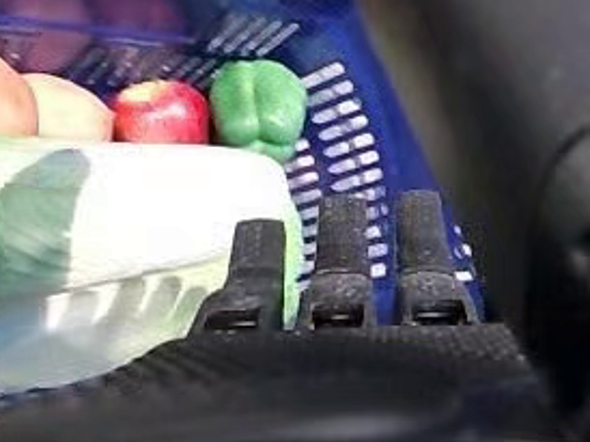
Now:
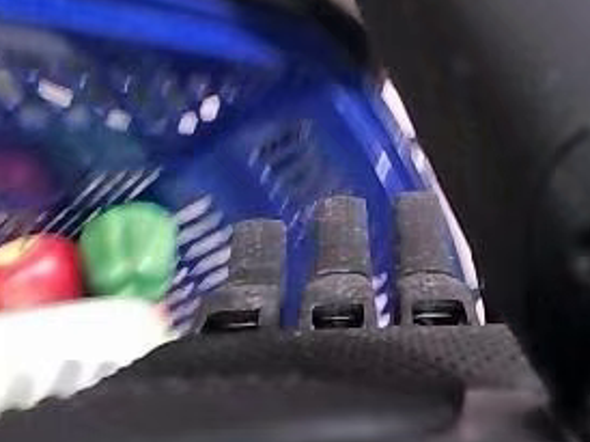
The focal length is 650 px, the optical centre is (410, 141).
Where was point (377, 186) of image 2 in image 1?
hidden
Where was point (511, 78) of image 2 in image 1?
on the gripper
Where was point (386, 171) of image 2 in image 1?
hidden
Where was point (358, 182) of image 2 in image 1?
hidden
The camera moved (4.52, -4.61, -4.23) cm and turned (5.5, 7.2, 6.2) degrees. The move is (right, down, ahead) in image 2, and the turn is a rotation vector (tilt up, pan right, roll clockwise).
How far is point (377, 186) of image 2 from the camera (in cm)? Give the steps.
Match in image 1: hidden, so can't triangulate
Estimated depth ~ 47.0 cm
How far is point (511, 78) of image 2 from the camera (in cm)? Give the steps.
Match in image 1: it moves with the camera, so can't triangulate
Estimated depth ~ 6.1 cm
